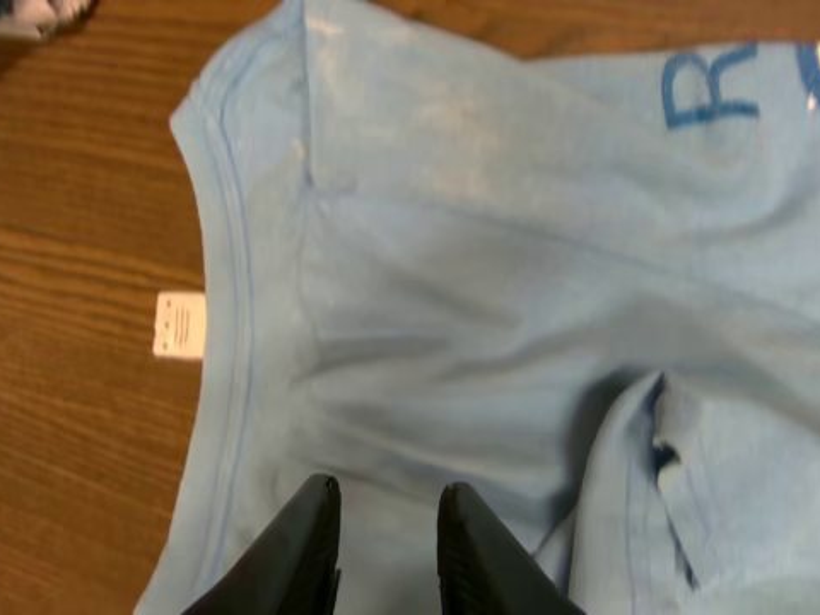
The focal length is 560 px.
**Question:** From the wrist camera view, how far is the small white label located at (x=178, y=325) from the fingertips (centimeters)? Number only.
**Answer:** 15.9

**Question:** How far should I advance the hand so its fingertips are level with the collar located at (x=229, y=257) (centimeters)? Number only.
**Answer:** 13.5

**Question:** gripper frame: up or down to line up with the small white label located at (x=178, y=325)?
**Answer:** down

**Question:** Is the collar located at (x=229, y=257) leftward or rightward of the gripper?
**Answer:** left

